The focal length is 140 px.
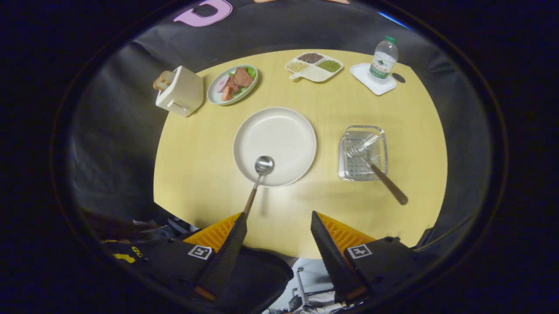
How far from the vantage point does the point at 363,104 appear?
1.043 feet

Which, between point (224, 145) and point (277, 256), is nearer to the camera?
point (277, 256)

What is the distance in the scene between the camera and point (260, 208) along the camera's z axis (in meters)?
0.336

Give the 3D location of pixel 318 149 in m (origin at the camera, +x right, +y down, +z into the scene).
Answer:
(0.084, -0.036, 0.329)

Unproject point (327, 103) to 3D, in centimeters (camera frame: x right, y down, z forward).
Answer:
(12.2, -18.4, 34.3)

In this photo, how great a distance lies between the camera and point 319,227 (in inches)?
4.60

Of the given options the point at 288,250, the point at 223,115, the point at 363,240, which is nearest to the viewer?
the point at 363,240

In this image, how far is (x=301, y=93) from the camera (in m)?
0.366

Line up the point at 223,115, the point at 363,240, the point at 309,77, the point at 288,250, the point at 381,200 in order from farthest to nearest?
1. the point at 223,115
2. the point at 309,77
3. the point at 288,250
4. the point at 381,200
5. the point at 363,240

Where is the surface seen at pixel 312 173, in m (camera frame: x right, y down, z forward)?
(0.069, 0.029, 0.321)

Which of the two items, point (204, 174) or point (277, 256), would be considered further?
point (204, 174)

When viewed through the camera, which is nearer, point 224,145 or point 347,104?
point 347,104

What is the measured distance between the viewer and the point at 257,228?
32.9cm

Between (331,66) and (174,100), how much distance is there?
1.790 ft

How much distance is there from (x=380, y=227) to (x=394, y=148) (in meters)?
0.231

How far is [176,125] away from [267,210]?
57.1cm

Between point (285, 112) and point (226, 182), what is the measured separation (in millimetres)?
266

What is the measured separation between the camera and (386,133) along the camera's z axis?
29.1 cm

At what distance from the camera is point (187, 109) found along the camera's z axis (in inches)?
16.54

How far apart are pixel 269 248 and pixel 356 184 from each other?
0.287 metres

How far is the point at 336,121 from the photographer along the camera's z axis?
0.329 m

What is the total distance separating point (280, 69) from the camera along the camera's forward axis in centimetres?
40.3

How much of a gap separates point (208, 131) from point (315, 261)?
121.3 cm
